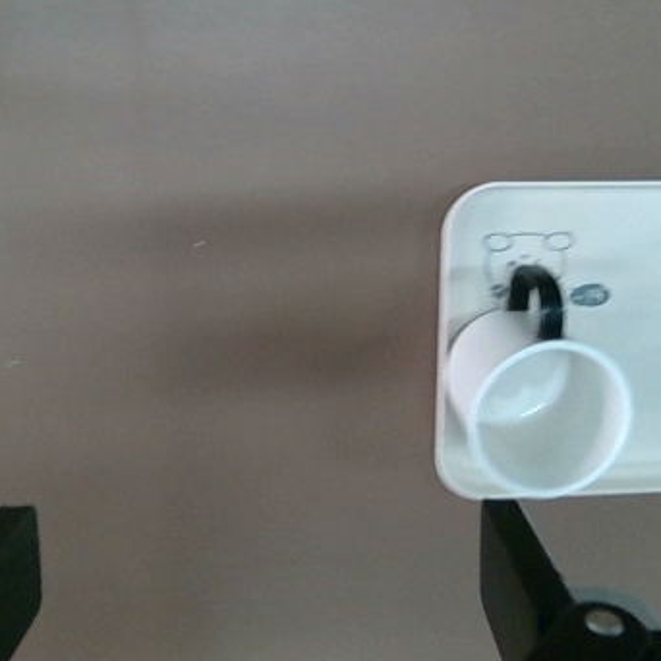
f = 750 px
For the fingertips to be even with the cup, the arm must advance 33.5 centimetres.
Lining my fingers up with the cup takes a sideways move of 16.8 centimetres to the right.
